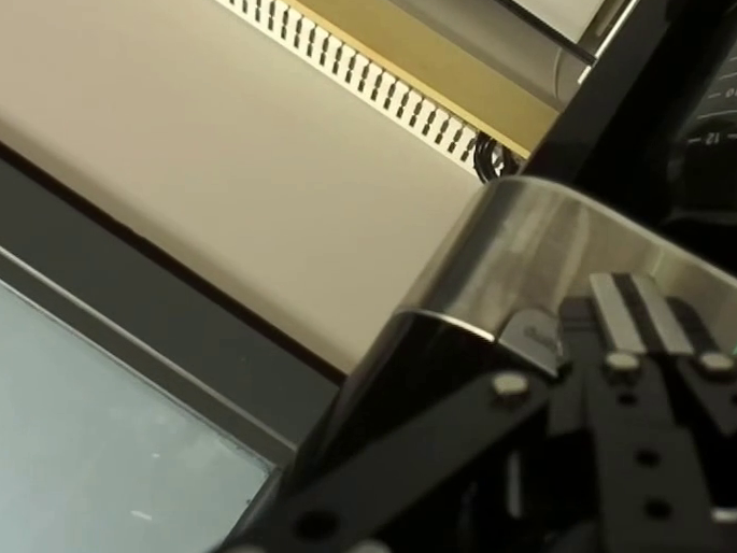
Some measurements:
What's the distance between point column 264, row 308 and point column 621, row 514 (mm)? Looks like 500 mm.
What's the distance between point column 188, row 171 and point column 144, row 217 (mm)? Looks like 46 mm.
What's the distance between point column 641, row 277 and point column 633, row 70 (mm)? Looks like 146 mm.
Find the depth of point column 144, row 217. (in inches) Its depth is about 23.1 in.
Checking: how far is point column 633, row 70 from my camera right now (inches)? Close to 11.0 in.
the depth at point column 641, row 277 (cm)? About 16.1 cm from the camera.
